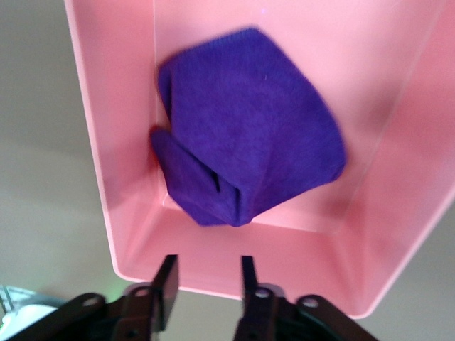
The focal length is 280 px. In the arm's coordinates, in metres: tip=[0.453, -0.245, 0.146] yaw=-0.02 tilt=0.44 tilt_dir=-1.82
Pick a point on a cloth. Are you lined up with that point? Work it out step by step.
Cloth: at (253, 140)
Spot straight below the gripper: (228, 176)
Error right in the picture ≈ 0.022 m
Error up in the picture ≈ 0.032 m
Picture right, in the arm's axes = (cos(yaw), sin(yaw)) = (cos(-0.02), sin(-0.02)) = (1.000, -0.020)
Picture up, in the arm's axes = (-sin(yaw), cos(yaw)) = (0.020, 1.000)
Move = error right × picture right + error up × picture up = 0.022 × (1.000, -0.020) + 0.032 × (0.020, 1.000) = (0.023, 0.032) m
New position = tip + move = (0.453, -0.245) + (0.023, 0.032) = (0.476, -0.213) m
Length of the move = √(0.023² + 0.032²) = 0.039 m
Lined up (within 0.02 m)? 0.039 ≥ 0.02, so no
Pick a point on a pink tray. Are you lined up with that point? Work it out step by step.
Pink tray: at (338, 243)
Spot straight below the gripper: (228, 176)
Error right in the picture ≈ 0.128 m
Error up in the picture ≈ -0.109 m
Picture right, in the arm's axes = (cos(yaw), sin(yaw)) = (cos(-0.02), sin(-0.02)) = (1.000, -0.020)
Picture up, in the arm's axes = (-sin(yaw), cos(yaw)) = (0.020, 1.000)
Move = error right × picture right + error up × picture up = 0.128 × (1.000, -0.020) + (-0.109) × (0.020, 1.000) = (0.126, -0.112) m
New position = tip + move = (0.453, -0.245) + (0.126, -0.112) = (0.579, -0.357) m
Length of the move = √(0.126² + (-0.112)²) = 0.169 m
Lined up (within 0.02 m)? 0.169 ≥ 0.02, so no
